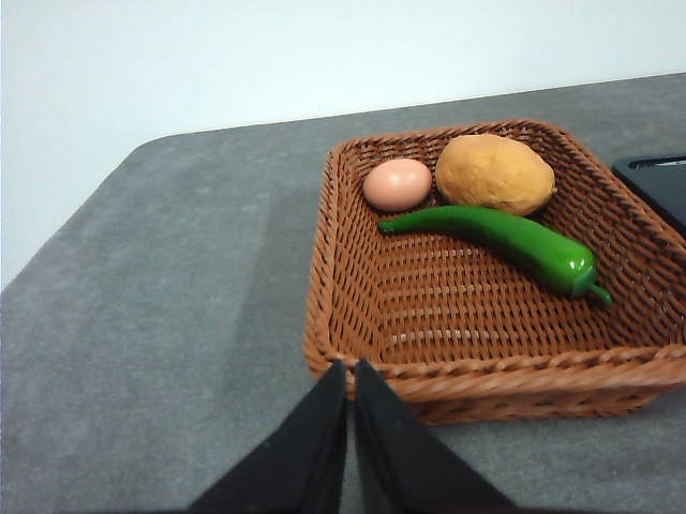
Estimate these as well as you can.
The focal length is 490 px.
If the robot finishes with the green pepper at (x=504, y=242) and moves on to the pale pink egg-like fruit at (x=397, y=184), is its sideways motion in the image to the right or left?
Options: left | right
left
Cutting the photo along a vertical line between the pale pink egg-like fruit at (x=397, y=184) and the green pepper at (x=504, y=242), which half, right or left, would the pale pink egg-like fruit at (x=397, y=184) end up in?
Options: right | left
left
